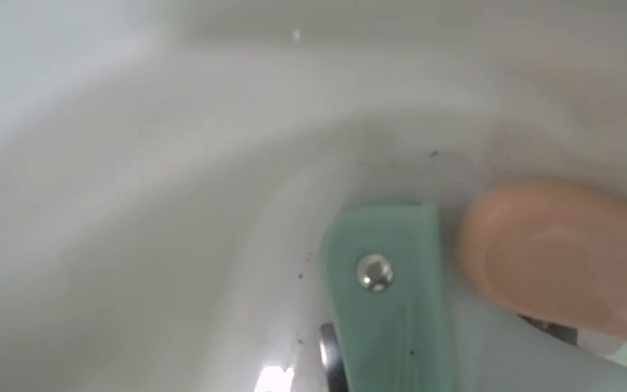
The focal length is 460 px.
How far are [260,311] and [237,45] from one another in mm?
46

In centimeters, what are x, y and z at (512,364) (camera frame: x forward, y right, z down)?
(8.1, 3.8, 3.0)

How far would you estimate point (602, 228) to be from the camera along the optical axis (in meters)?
0.067

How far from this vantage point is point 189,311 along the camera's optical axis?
9.3 cm

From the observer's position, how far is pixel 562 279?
0.070 meters

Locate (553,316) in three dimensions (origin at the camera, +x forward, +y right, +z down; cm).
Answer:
(7.1, 4.1, 1.9)

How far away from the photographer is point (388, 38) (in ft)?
0.254

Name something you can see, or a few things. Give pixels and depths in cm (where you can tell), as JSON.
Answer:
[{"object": "wall", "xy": [79, 150]}, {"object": "green folded fruit knife", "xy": [395, 349], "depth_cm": 7.8}]

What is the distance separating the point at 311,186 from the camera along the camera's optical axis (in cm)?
8.4

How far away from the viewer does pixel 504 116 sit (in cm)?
7.6

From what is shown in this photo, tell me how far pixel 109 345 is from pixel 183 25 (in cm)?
6.0

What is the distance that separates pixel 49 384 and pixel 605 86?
0.393ft

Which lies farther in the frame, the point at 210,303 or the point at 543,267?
the point at 210,303

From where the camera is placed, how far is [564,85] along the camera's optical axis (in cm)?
7.3

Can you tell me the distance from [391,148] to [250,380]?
0.051 m

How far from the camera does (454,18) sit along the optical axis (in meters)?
0.075
